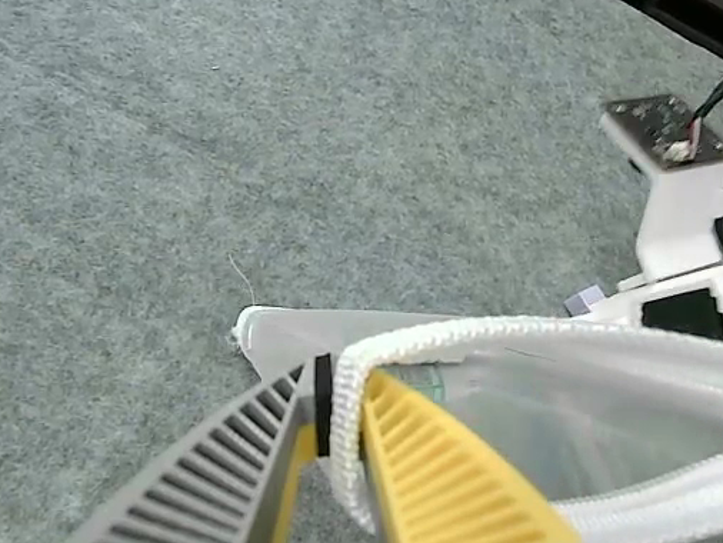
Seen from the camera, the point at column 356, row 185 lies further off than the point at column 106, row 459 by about 81 millimetres.
